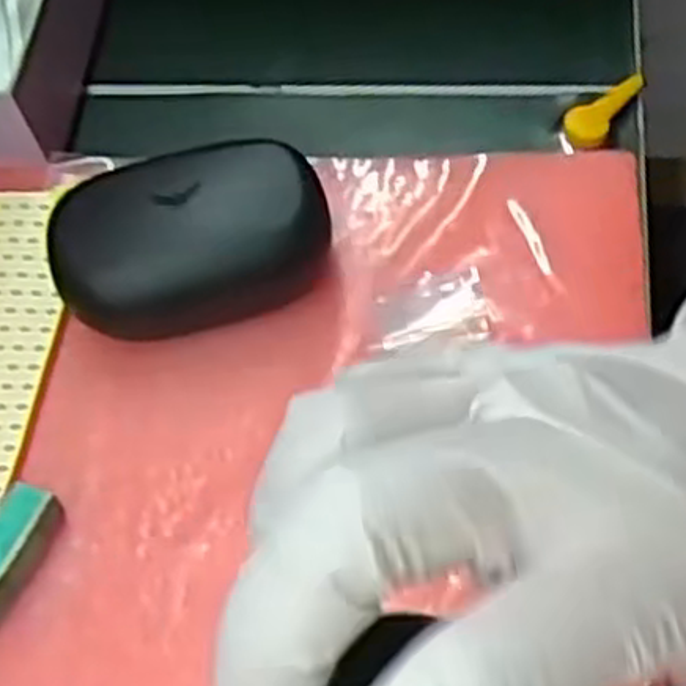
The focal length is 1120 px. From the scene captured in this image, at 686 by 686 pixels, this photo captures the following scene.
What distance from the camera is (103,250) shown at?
34.9 cm

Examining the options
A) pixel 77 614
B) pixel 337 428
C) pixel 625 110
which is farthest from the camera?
pixel 625 110

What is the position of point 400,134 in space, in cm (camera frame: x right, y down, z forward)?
(2.3, -8.0, 43.6)

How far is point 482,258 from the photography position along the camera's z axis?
0.369m

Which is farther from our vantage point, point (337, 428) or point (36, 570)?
point (36, 570)

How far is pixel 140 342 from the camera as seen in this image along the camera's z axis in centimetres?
36.5

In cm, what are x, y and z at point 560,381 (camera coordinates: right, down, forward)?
(3.7, 0.6, 18.6)

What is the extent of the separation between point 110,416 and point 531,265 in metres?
0.142

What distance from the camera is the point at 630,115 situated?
0.403m

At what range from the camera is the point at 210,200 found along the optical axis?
1.156 ft

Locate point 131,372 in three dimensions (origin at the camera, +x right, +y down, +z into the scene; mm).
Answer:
(-66, 10, 362)

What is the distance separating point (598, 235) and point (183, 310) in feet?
0.451

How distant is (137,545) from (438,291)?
0.122 metres

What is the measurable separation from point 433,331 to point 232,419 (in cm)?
6.8

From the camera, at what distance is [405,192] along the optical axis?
0.388 metres

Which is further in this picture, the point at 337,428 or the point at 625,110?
the point at 625,110

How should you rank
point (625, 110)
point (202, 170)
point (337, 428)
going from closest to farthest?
point (337, 428)
point (202, 170)
point (625, 110)

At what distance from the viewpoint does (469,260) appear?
36.9 cm

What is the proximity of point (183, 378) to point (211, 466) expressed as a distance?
0.033m

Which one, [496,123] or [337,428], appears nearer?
[337,428]

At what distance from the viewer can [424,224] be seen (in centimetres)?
37.9

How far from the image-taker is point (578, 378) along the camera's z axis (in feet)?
0.609

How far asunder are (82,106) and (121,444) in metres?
0.158
